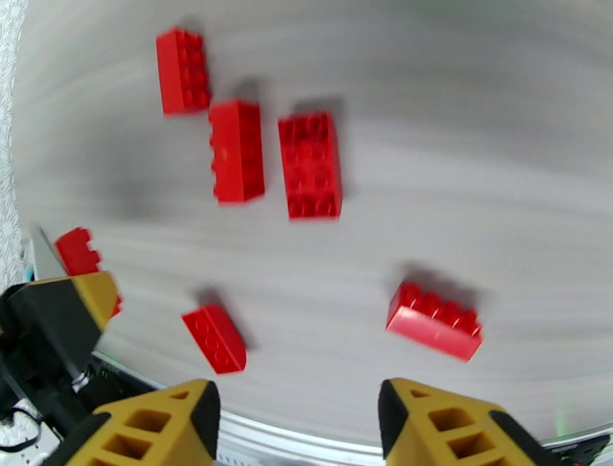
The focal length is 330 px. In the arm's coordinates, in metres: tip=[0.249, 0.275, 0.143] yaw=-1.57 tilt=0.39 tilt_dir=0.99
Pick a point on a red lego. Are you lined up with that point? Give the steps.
Red lego: at (420, 317)
Going straight down, the gripper lands at: (371, 259)
Gap right in the image ≈ 0.036 m
Gap up in the image ≈ -0.023 m
Image right, in the arm's axes = (cos(yaw), sin(yaw)) = (cos(-1.57), sin(-1.57)) = (0.001, -1.000)
Image up, in the arm's axes = (-sin(yaw), cos(yaw)) = (1.000, 0.001)
Move = gap right × image right + gap up × image up = 0.036 × (0.001, -1.000) + (-0.023) × (1.000, 0.001) = (-0.023, -0.036) m
Target = tip + move = (0.249, 0.275) + (-0.023, -0.036) = (0.226, 0.239) m
Length of the move = √((-0.023)² + (-0.036)²) = 0.043 m
Lined up (within 0.02 m)? 0.043 ≥ 0.02, so no
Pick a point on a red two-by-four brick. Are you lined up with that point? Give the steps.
Red two-by-four brick: at (309, 152)
Going straight down, the gripper lands at: (371, 259)
Gap right in the image ≈ -0.035 m
Gap up in the image ≈ 0.068 m
Image right, in the arm's axes = (cos(yaw), sin(yaw)) = (cos(-1.57), sin(-1.57)) = (0.001, -1.000)
Image up, in the arm's axes = (-sin(yaw), cos(yaw)) = (1.000, 0.001)
Move = gap right × image right + gap up × image up = -0.035 × (0.001, -1.000) + 0.068 × (1.000, 0.001) = (0.068, 0.035) m
Target = tip + move = (0.249, 0.275) + (0.068, 0.035) = (0.317, 0.310) m
Length of the move = √(0.068² + 0.035²) = 0.076 m
Lined up (within 0.02 m)? 0.076 ≥ 0.02, so no
